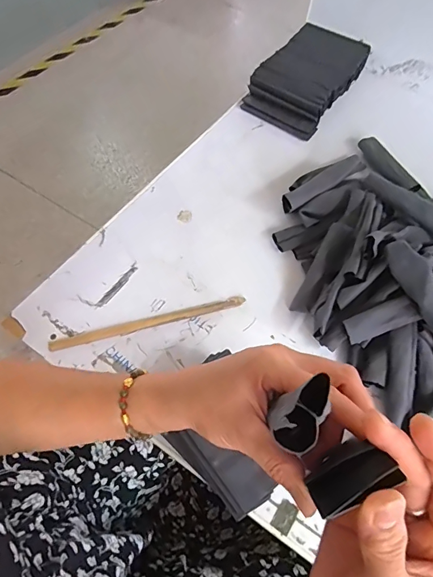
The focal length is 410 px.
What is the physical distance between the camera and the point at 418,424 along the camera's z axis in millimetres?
202

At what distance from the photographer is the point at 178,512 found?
28.46 inches

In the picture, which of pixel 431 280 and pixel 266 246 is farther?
pixel 266 246

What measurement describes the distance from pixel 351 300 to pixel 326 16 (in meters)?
0.708

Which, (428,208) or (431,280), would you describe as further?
(428,208)

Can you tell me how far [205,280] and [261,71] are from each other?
0.468 metres

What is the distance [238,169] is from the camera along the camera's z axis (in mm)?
718

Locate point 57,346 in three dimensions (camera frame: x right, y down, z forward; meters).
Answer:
(-0.210, 0.076, 0.541)

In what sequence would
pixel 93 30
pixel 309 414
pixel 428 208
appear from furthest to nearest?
pixel 93 30 → pixel 428 208 → pixel 309 414

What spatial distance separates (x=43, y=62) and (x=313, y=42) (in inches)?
74.30

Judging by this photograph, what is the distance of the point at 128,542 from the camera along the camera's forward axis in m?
0.454

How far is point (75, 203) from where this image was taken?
173.4 cm

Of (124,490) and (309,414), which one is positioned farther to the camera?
(124,490)

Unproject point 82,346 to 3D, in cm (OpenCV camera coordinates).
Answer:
(-17.8, 7.6, 54.4)

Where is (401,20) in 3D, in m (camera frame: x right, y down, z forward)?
(0.388, -0.563, 0.860)

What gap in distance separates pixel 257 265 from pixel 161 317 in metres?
0.166

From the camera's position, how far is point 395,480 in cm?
19.3

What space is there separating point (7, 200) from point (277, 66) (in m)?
1.283

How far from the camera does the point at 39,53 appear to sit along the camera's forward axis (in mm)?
2163

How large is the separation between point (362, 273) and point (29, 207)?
1498 millimetres

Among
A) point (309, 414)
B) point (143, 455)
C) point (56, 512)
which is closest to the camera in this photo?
point (309, 414)

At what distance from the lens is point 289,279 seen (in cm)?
61.8

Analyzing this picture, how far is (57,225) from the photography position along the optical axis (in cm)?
168.7
